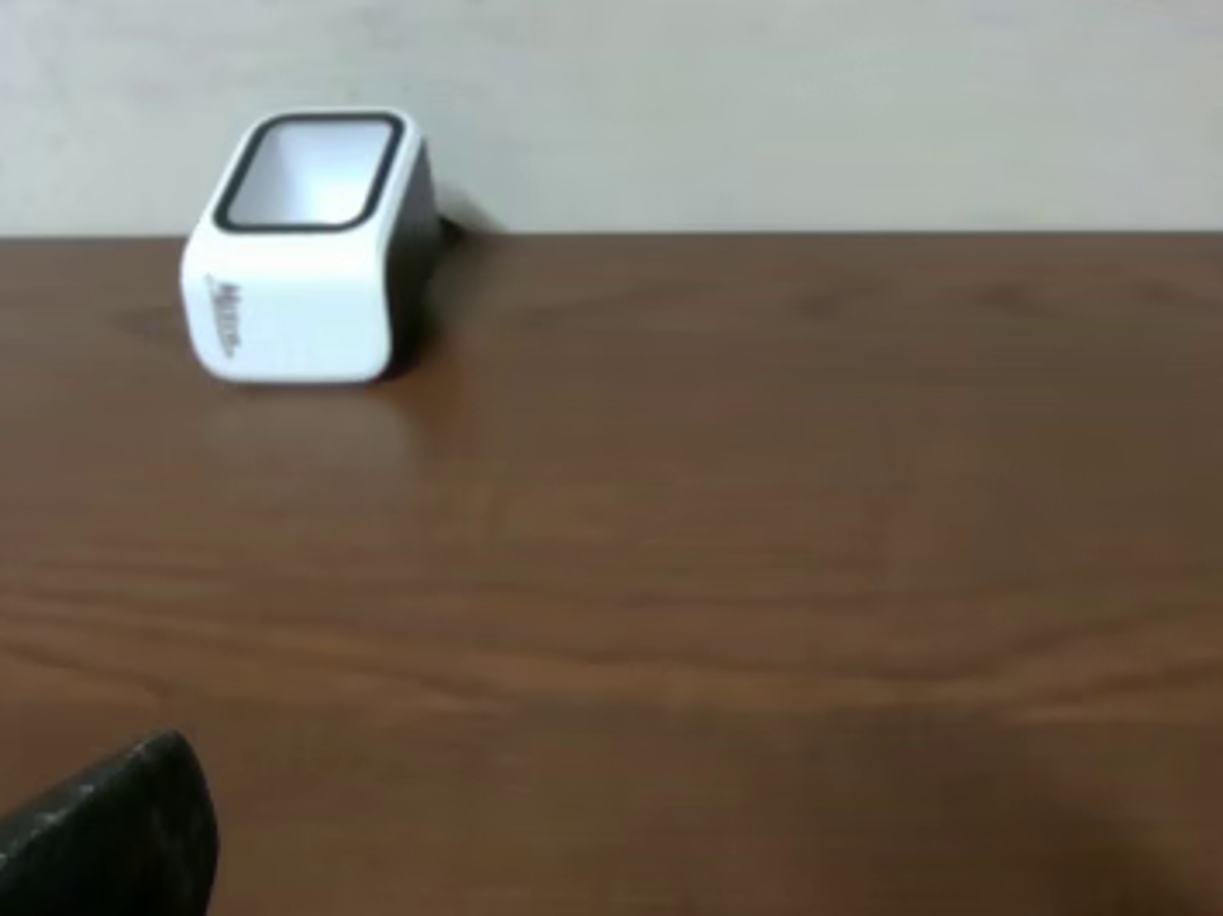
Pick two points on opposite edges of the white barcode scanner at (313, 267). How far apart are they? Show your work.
Real size ≈ 12.4 cm
Opposite edges: (313, 111), (313, 380)
Apparent size = 380 − 111 = 269 px
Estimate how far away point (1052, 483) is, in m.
0.410
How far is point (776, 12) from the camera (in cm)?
53.9
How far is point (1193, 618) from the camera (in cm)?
34.8
